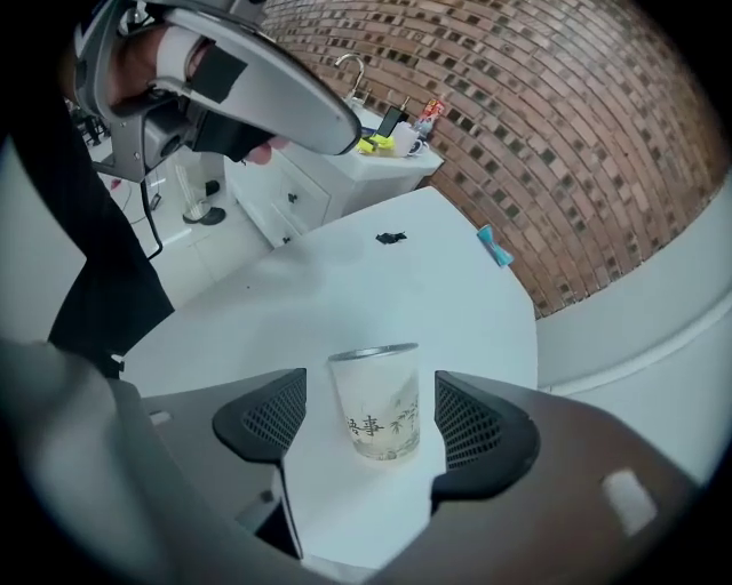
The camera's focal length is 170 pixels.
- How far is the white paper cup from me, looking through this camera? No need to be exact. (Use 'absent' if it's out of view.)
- About 0.10 meters from the camera.
